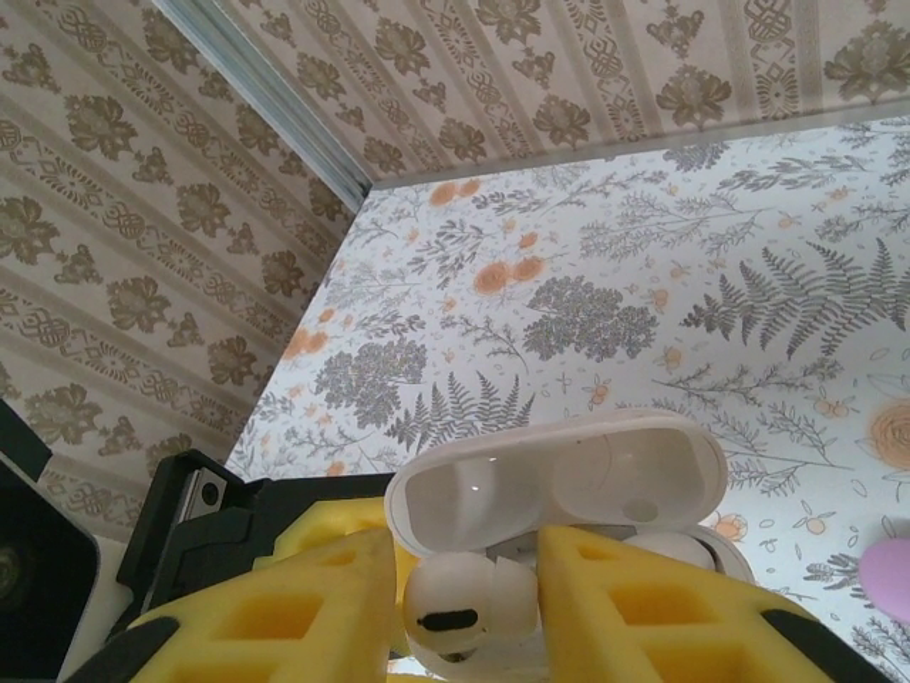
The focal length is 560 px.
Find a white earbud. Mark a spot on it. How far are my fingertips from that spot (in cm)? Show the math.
Where the fingertips would meet: pixel (466, 552), depth ≈ 9.3 cm
White earbud: pixel (455, 598), depth ≈ 8.6 cm
Ahead = object depth − fingertip depth = 8.6 − 9.3 = -0.7 cm
Right of the fingertips ≈ -0.2 cm
Down from the fingertips ≈ 0.4 cm
Total distance = √(ahead² + right² + down²) = √((-0.7)² + (-0.2)² + 0.4²) = 0.8 cm
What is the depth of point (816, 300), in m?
0.395
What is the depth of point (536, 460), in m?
0.101
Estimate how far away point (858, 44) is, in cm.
44.0
